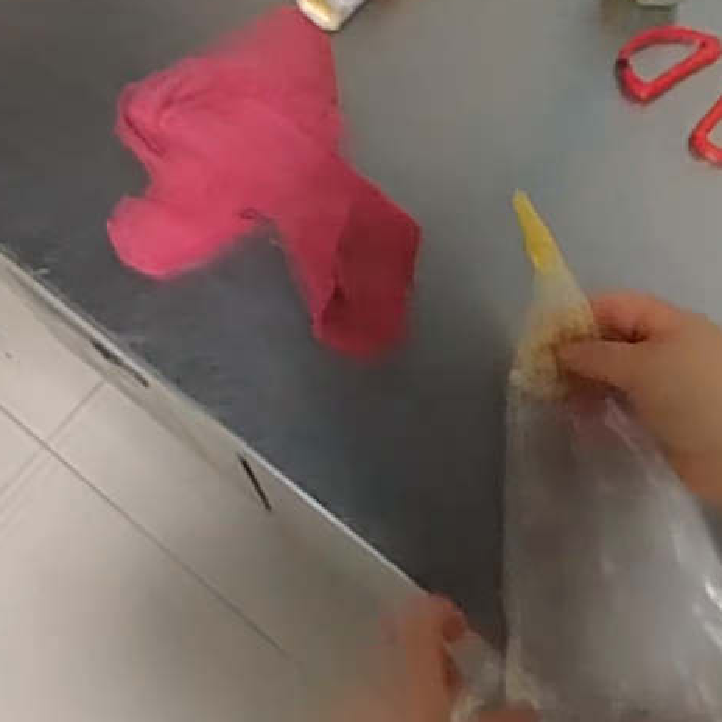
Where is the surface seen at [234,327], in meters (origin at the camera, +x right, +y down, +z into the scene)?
(-0.072, -0.020, 0.524)

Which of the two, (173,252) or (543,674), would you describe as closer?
(543,674)

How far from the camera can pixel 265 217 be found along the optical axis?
21.32 inches

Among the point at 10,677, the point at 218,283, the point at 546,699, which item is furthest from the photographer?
the point at 10,677

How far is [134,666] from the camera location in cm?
135.1

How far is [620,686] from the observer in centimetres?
47.1

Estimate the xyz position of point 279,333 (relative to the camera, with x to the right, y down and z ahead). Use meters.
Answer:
(-0.047, -0.016, 0.533)

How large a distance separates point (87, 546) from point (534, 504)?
1.015 metres

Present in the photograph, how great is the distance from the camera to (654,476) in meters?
0.491

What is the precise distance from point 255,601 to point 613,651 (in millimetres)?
927

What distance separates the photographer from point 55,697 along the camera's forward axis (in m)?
1.347

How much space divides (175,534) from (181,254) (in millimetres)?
891

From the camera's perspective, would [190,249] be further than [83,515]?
No

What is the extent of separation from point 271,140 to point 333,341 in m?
0.126

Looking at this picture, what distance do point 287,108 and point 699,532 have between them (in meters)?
0.333

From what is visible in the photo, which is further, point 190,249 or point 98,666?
point 98,666

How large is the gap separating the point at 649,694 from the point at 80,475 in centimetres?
104.8

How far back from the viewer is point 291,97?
0.549 meters

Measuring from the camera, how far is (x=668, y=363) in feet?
1.451

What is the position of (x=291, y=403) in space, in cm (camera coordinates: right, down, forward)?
(-4.0, 2.4, 52.9)

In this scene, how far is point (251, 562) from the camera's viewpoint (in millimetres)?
1342

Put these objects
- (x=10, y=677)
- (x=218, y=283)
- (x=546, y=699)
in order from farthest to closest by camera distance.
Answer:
(x=10, y=677) > (x=218, y=283) > (x=546, y=699)

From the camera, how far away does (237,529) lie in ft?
4.415
